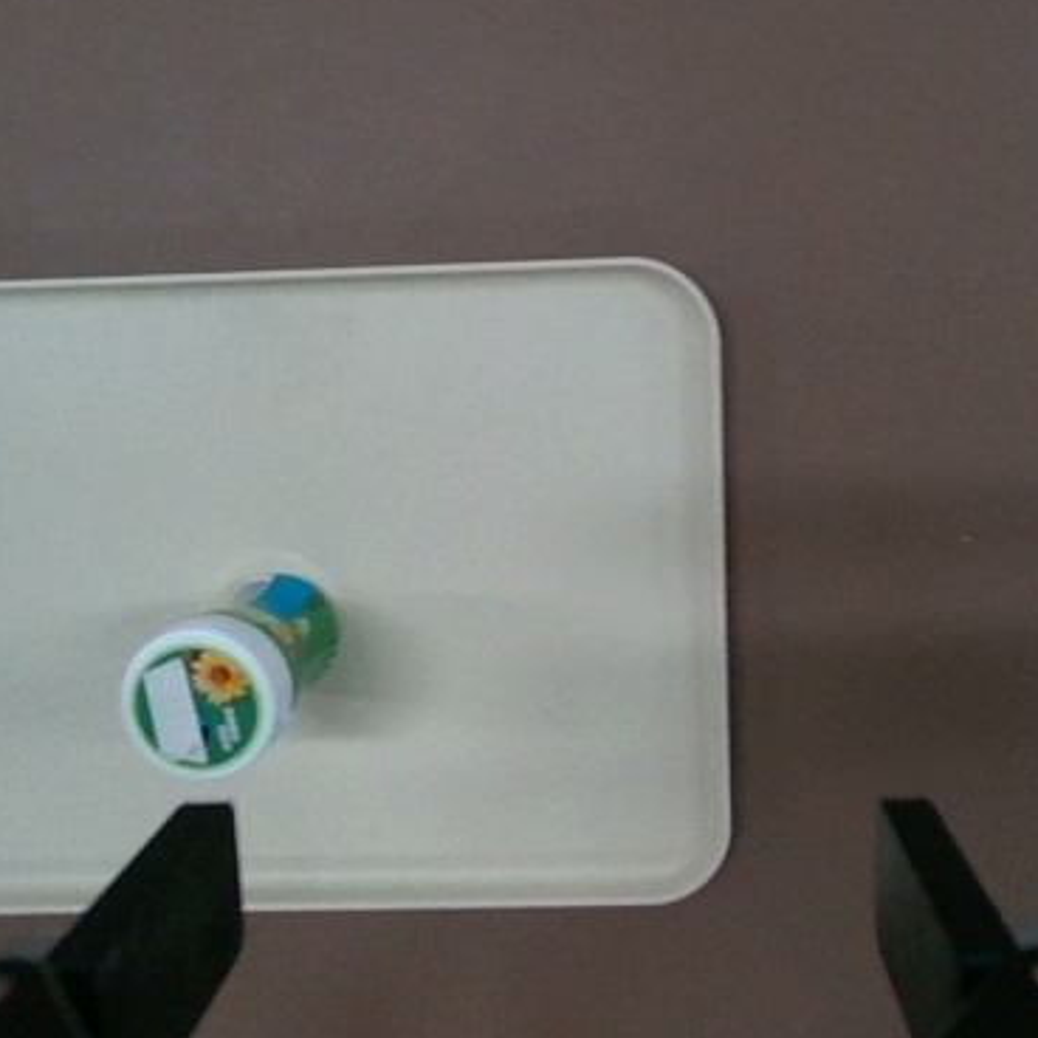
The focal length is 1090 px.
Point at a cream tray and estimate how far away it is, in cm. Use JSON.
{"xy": [506, 404], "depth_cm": 43.8}
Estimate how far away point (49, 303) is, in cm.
43.7
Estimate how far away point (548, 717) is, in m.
0.455
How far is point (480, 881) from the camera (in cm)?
46.5
